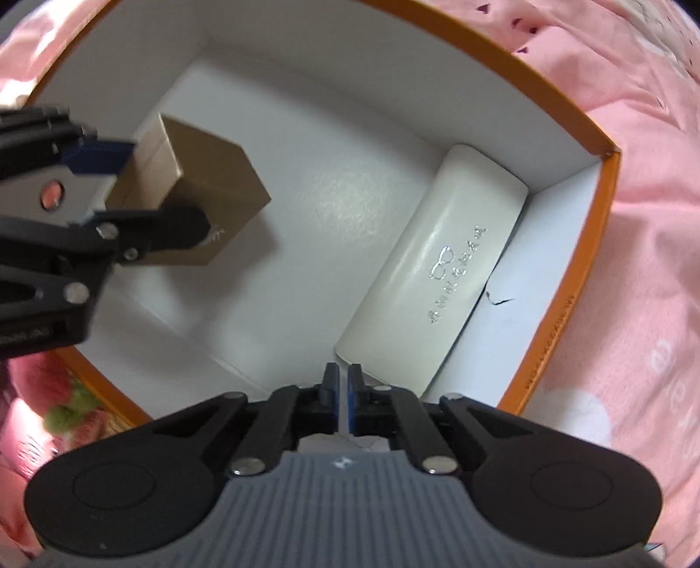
sensor-to-pixel [224, 230] distance	183 mm
camera range to pixel [444, 122]	195 mm
far object pixel [96, 227] vs pixel [266, 138]	pixel [266, 138]
pixel [614, 361] camera depth	110 mm
